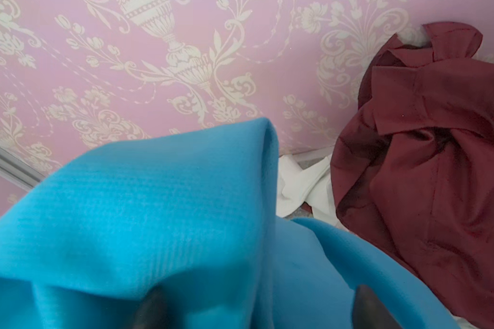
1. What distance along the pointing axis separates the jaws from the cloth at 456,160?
25.8 centimeters forward.
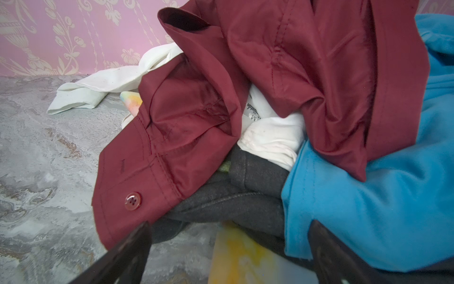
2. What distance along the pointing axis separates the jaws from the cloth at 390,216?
0.8 centimeters forward.
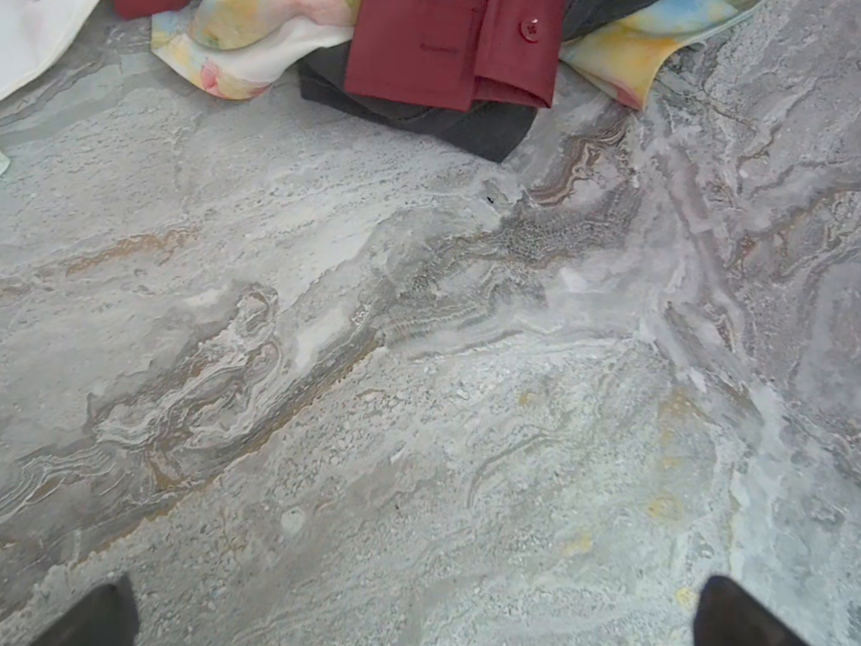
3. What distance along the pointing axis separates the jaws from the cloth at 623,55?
28.1 centimeters forward.
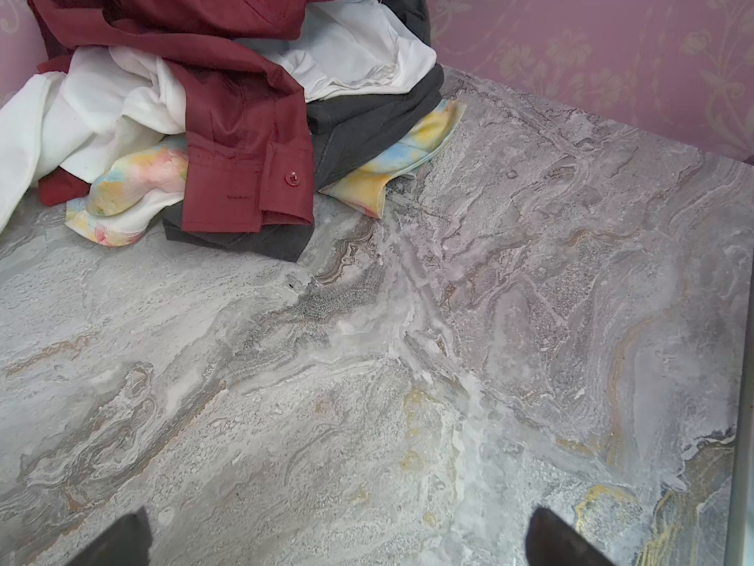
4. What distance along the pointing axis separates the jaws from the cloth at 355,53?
39.4 centimeters forward.
